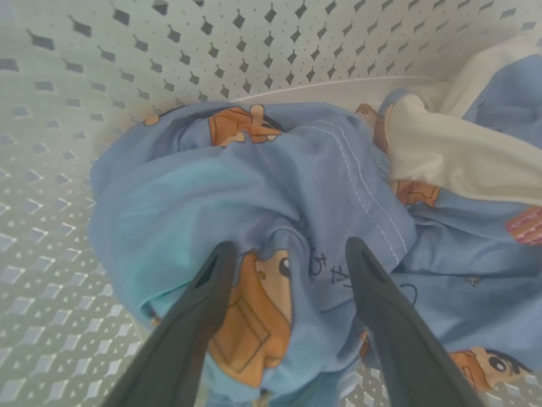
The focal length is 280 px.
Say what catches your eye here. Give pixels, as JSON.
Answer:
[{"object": "clothes", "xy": [300, 170]}]

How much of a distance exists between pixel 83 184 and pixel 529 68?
199 mm

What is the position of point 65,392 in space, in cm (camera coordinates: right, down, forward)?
(-8.1, 7.5, 11.5)

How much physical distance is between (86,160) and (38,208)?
25mm

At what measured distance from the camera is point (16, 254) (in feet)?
0.344

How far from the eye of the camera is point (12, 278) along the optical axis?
10.4 cm

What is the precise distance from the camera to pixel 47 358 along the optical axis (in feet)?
0.367

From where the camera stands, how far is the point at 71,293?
0.417 feet

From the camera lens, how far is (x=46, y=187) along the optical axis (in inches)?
4.35

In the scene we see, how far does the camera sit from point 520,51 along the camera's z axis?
10.3 cm

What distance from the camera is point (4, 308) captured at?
100 millimetres

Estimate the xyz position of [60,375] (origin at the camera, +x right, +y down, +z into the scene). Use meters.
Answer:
(-0.083, 0.068, 0.115)

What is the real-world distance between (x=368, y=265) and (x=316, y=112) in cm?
8.3

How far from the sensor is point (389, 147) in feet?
0.429
